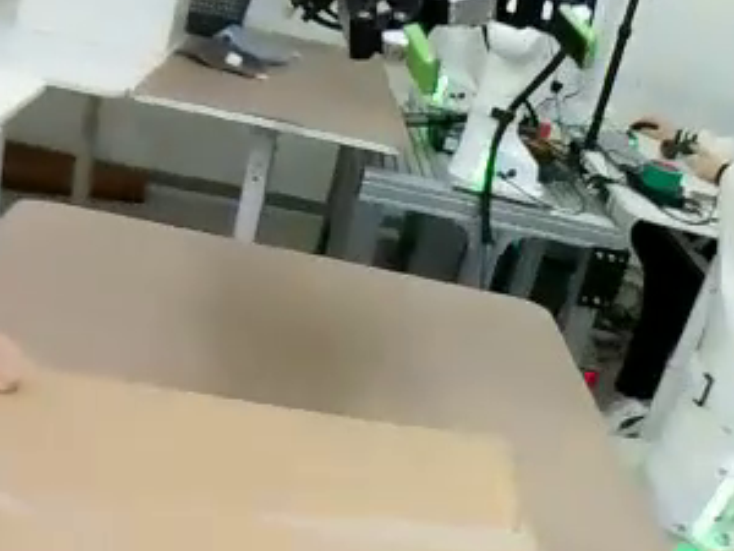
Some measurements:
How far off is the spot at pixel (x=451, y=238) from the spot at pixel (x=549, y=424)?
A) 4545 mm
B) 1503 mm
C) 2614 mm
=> B) 1503 mm
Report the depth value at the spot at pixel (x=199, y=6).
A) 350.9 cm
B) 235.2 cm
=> B) 235.2 cm
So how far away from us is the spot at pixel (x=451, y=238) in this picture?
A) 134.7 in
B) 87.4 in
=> B) 87.4 in
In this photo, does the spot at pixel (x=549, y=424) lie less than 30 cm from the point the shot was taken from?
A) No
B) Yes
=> A) No
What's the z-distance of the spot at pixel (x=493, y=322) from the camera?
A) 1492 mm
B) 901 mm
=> B) 901 mm
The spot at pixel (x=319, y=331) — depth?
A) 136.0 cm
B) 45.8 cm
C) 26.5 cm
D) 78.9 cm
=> D) 78.9 cm
